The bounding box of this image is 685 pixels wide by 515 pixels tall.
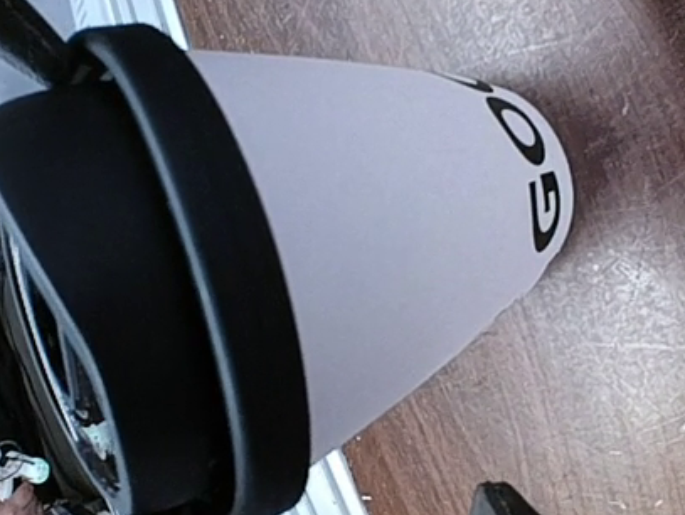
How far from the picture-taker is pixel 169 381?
5.9 centimetres

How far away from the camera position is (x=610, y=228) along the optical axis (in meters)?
0.137

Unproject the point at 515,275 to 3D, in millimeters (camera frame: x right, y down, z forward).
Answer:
(36, 4, 114)

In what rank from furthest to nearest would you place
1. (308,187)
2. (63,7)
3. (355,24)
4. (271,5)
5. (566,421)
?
(63,7) → (271,5) → (355,24) → (566,421) → (308,187)

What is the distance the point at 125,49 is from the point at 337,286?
0.039 meters

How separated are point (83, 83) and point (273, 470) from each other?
55 millimetres

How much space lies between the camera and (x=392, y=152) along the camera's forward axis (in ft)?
0.269

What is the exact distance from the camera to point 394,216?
7.9 centimetres

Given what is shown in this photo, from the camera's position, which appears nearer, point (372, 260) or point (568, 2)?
point (372, 260)

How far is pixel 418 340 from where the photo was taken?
0.086 meters

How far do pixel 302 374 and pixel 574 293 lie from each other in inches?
4.31

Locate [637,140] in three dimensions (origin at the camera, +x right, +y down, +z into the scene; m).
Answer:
(0.073, -0.027, 0.126)

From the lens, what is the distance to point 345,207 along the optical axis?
0.072m

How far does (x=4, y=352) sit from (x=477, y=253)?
96.8 centimetres

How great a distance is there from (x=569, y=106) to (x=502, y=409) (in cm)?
9.8

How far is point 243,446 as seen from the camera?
6.1 cm

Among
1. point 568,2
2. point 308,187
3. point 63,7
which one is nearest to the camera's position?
point 308,187

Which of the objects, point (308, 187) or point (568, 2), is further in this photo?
point (568, 2)

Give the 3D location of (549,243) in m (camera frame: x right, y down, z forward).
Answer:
(0.049, -0.003, 0.129)

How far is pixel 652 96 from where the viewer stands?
12.0 centimetres

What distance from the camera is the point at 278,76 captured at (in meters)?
0.078

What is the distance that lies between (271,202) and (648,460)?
14.0 centimetres

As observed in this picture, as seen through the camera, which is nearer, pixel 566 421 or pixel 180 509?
pixel 180 509
